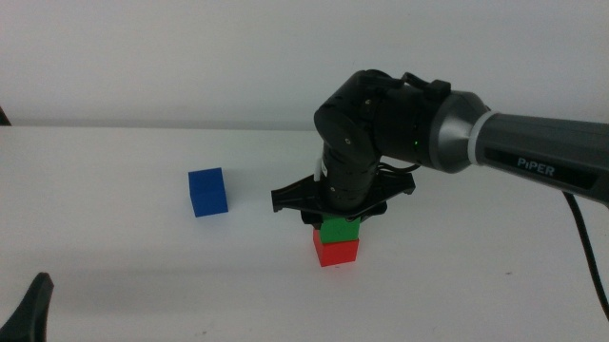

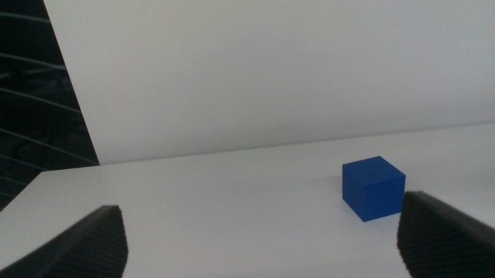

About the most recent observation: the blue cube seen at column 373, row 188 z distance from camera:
387 mm
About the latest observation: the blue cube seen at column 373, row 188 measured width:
76 mm
